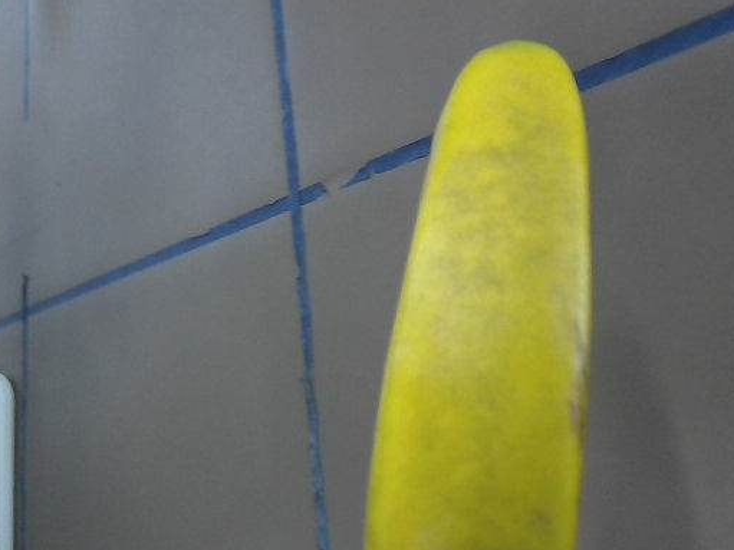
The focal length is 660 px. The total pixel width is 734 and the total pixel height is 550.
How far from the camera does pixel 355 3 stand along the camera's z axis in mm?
389

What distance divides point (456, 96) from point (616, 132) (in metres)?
0.145

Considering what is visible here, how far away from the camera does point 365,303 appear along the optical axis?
363 millimetres

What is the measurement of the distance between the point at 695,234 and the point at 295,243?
0.230m

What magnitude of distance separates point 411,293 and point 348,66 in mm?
286

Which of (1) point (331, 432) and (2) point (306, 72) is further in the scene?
(2) point (306, 72)

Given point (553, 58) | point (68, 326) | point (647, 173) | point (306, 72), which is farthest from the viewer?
point (68, 326)

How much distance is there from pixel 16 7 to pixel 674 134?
2.505ft

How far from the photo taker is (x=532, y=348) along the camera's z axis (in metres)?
0.117

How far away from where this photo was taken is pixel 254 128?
443mm

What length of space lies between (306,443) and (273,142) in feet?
0.620

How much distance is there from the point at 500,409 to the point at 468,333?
1.5 cm

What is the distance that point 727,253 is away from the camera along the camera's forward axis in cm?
24.4

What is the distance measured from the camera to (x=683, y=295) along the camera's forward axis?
254 mm

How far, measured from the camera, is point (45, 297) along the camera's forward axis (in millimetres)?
636

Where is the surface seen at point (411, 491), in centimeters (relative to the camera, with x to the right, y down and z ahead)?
(0.8, 3.7, 11.5)

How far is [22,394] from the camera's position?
2.141 feet

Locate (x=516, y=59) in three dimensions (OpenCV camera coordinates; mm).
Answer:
(35, -51, 156)

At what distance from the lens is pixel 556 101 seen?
0.147 m

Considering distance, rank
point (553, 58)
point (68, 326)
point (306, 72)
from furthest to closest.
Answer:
1. point (68, 326)
2. point (306, 72)
3. point (553, 58)

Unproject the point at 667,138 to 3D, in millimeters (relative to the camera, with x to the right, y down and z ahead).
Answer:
(121, -55, 263)

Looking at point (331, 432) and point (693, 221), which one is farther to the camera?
point (331, 432)

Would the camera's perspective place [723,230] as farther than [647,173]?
No
